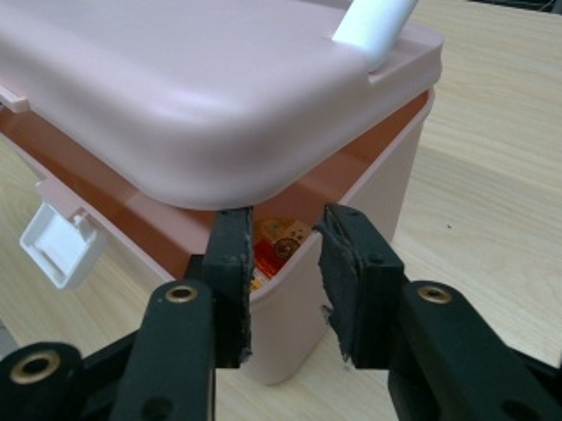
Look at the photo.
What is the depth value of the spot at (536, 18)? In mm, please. 449 mm.
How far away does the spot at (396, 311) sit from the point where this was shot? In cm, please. 7.6 cm.
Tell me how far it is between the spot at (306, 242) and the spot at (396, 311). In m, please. 0.062 m.
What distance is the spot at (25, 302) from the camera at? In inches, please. 11.2 in.
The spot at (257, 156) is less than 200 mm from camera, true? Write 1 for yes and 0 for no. 1
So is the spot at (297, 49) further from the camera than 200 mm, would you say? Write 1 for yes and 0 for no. 0
